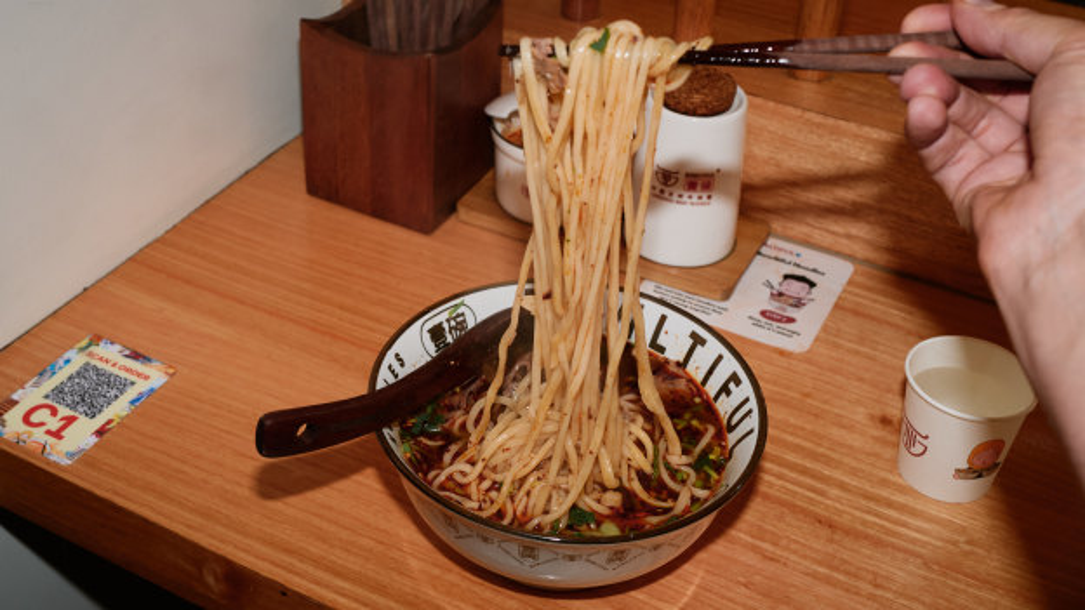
The estimated depth of the wooden spoon near (392, 397) from the camera is 75.8cm.
Looking through the camera, point (280, 174) is about 103.7cm away.
The camera is separated from the chopsticks near (849, 58) by 70.5cm.
Looking through the camera, the white ceramic bowl near (581, 551) is about 70.0cm away.
Measured from the camera, the bowl of noodles near (632, 454) is 78.8cm away.
Point (9, 148) is at a depth of 83.9cm.
Point (592, 164) has a depth from the camera of 72.8cm.
The z-distance from the camera to point (548, 235) is 75.4cm.
